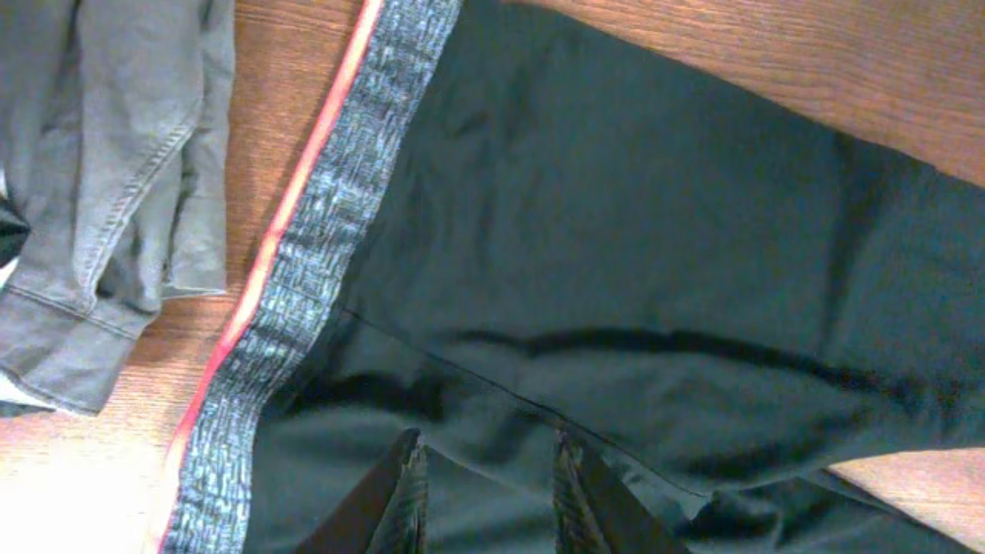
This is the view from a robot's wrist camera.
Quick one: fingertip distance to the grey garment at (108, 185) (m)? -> 0.203 metres
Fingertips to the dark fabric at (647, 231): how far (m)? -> 0.221 metres
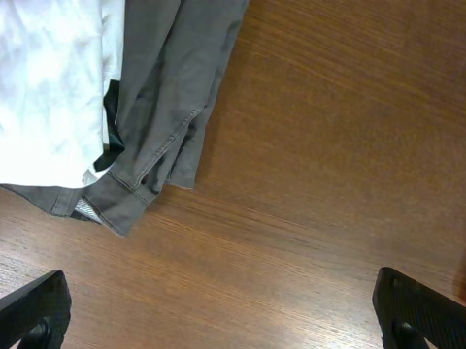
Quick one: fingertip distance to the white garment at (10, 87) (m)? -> 0.199 metres
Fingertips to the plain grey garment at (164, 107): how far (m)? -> 0.184 metres
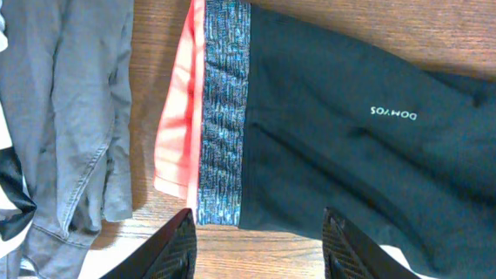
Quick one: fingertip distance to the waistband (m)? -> 0.161 metres
